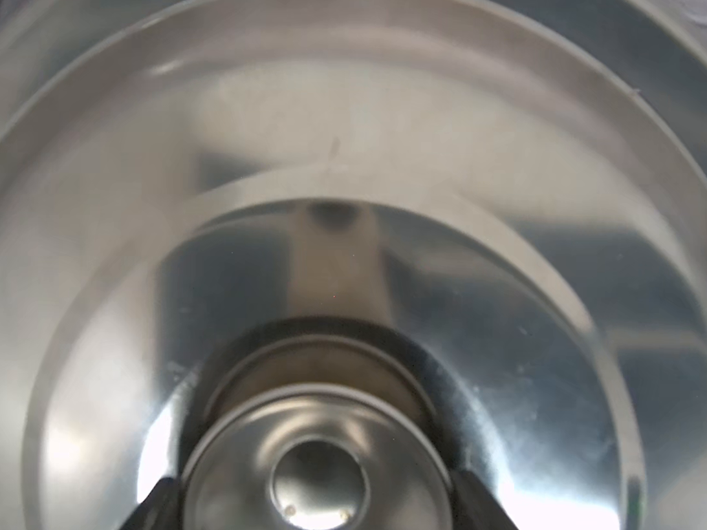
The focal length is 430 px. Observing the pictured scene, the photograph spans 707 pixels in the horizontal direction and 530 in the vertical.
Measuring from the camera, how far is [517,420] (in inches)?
4.79

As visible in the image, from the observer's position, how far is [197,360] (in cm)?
11.4

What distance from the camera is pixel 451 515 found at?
0.093m

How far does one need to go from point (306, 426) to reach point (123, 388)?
0.178 ft

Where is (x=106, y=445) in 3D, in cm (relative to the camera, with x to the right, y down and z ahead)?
(-6.8, 4.6, 11.7)

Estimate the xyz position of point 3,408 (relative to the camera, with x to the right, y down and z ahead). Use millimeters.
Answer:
(-95, 36, 113)

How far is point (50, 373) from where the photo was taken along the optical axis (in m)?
0.114

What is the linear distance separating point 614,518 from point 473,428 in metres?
0.048

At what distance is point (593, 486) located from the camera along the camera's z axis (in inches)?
5.01

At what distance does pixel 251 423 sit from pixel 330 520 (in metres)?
0.027

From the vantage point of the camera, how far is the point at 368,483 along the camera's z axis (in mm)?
100

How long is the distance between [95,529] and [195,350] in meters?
0.055

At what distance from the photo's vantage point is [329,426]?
100 millimetres

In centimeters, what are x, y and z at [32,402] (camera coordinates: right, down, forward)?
(-8.8, 3.5, 11.4)

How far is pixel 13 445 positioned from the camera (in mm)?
114

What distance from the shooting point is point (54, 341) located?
0.113m

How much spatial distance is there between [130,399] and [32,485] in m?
0.036

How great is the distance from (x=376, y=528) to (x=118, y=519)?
7.4cm
